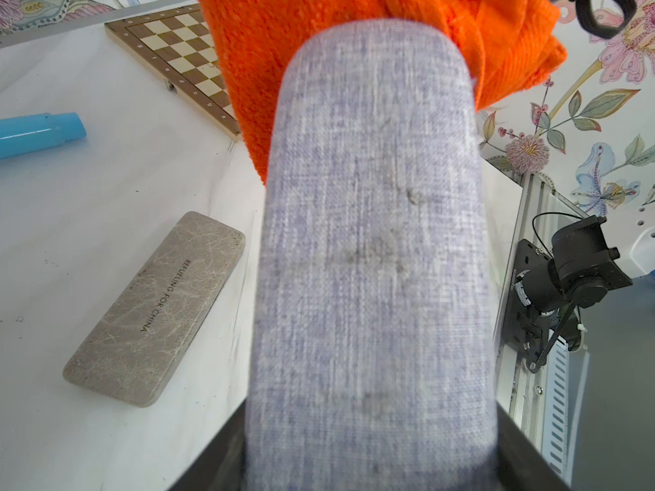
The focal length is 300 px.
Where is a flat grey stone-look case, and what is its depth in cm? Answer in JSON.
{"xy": [153, 309], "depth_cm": 26.0}
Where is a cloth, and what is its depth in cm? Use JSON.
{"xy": [315, 22], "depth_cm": 8.9}
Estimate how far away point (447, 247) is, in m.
0.07
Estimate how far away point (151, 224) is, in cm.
32.5
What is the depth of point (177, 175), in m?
0.36
